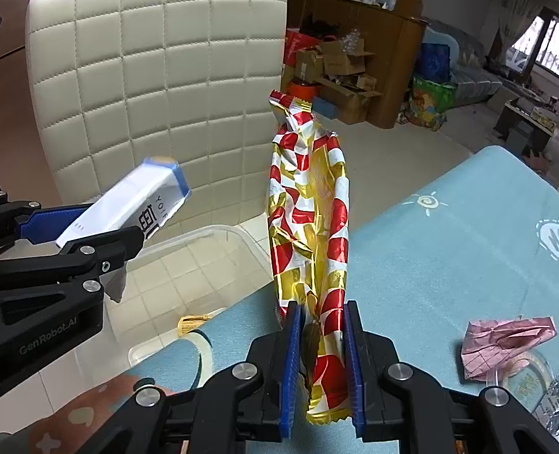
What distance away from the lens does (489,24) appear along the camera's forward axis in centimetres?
363.4

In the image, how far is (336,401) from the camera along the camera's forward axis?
99 mm

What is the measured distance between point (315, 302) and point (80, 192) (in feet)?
1.37

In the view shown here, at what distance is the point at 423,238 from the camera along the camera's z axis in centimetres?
24.7

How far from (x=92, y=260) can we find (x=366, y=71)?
228.0 cm

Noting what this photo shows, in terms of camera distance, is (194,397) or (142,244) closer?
(194,397)

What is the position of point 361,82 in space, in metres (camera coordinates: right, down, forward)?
(0.536, -1.002, 1.948)

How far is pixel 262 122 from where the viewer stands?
52.2 centimetres

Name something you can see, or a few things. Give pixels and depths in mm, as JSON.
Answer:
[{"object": "red-and-gold foil wrapper", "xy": [310, 217], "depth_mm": 165}]

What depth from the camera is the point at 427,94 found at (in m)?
2.09

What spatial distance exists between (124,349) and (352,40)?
2.15 m

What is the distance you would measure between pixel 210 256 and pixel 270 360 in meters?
0.38

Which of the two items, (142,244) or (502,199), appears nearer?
(142,244)

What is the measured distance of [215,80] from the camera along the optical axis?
0.43 metres

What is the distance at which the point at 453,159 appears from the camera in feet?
6.46

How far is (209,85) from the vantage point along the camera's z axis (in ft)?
1.42

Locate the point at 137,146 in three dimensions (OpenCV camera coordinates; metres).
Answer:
(-0.214, -0.119, 0.422)

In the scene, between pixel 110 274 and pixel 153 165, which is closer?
pixel 110 274
